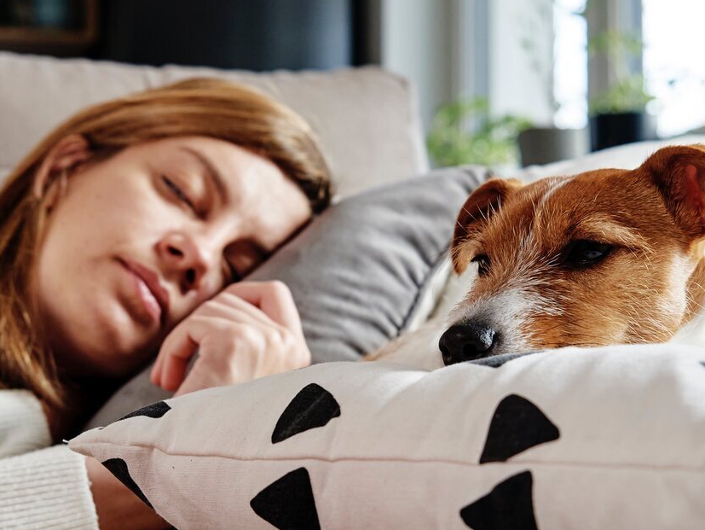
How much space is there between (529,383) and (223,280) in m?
0.86

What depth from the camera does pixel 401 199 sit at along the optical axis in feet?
4.59

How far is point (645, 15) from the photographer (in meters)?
3.22

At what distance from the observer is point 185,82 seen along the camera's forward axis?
160 centimetres

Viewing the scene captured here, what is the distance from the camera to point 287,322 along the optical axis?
3.73 feet

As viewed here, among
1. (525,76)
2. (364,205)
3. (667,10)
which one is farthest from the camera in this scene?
(525,76)

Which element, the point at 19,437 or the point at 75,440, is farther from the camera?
the point at 19,437

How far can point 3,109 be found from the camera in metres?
1.63

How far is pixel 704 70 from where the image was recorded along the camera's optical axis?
276 centimetres

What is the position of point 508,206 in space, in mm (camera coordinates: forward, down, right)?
(1019, -54, 146)

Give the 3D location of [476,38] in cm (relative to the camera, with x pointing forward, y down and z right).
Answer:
(396, -82, 45)

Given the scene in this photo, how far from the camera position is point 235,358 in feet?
3.30

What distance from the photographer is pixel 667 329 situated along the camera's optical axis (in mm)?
909

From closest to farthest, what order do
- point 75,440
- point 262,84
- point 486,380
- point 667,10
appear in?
point 486,380 → point 75,440 → point 262,84 → point 667,10

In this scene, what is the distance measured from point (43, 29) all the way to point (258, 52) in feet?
3.79

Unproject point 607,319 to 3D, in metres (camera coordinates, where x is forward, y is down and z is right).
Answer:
(0.89, 0.05, 0.21)

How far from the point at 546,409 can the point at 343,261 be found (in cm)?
75

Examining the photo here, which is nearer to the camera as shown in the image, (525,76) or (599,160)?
(599,160)

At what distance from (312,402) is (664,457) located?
231mm

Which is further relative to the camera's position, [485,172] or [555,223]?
[485,172]

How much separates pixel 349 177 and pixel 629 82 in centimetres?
104

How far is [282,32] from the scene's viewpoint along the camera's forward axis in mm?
3904

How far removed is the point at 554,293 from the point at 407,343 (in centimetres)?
21
